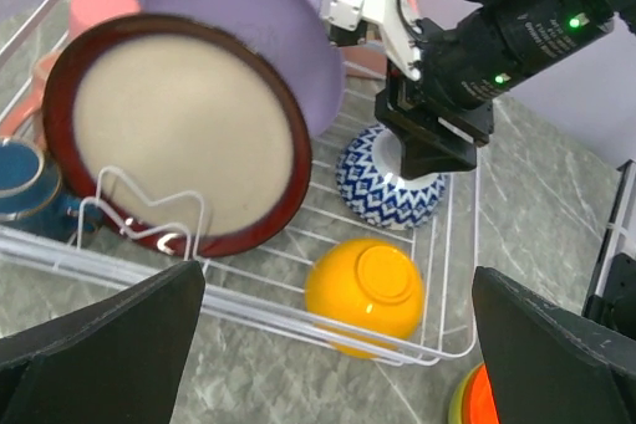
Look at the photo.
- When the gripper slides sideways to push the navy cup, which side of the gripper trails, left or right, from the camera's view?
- Right
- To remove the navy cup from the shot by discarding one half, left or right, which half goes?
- Left
